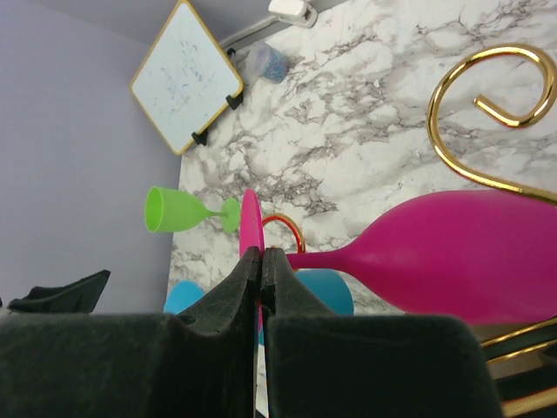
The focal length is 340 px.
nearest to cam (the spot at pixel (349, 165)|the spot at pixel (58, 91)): spot at pixel (349, 165)
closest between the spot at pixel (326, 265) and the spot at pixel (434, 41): spot at pixel (326, 265)
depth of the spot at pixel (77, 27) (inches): 30.4
